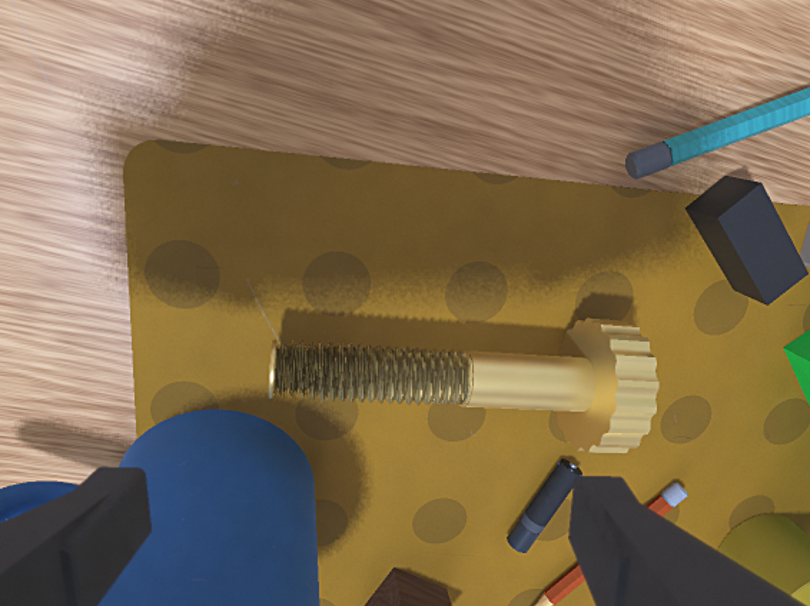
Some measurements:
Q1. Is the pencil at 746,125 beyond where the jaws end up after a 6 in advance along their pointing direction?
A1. no

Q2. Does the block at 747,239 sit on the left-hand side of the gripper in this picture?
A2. no

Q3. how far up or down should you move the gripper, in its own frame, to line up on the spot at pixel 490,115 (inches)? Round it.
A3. up 3

